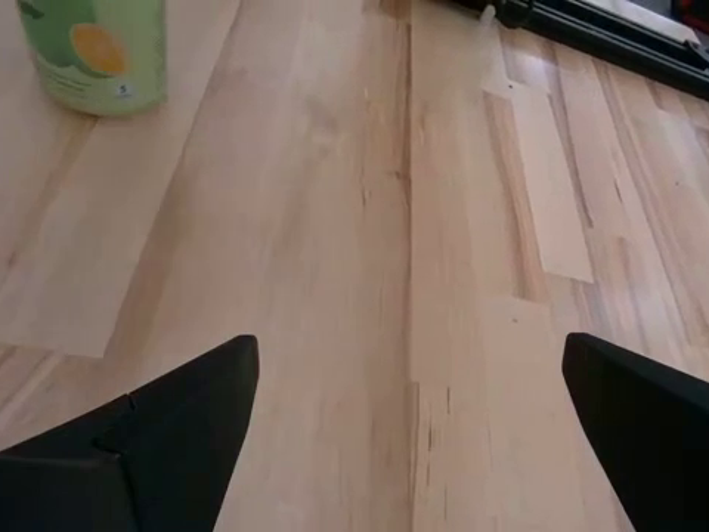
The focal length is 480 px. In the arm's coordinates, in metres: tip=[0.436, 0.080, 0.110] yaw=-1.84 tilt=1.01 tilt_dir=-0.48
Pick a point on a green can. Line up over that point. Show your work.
Green can: pixel (95, 37)
Spot straight below the gripper: (307, 468)
Offset right in the picture ≈ -0.129 m
Offset up in the picture ≈ 0.172 m
Picture right, in the arm's axes = (cos(yaw), sin(yaw)) = (cos(-1.84), sin(-1.84)) = (-0.266, -0.964)
Picture up, in the arm's axes = (-sin(yaw), cos(yaw)) = (0.964, -0.266)
Move = offset right * picture right + offset up * picture up = -0.129 * (-0.266, -0.964) + 0.172 * (0.964, -0.266) = (0.200, 0.079) m
New position = tip + move = (0.436, 0.080) + (0.200, 0.079) = (0.636, 0.159) m
Distance to move = sqrt(0.200^2 + 0.079^2) = 0.215 m
Lined up before the move (within 0.02 m)? 0.215 >= 0.02, so no
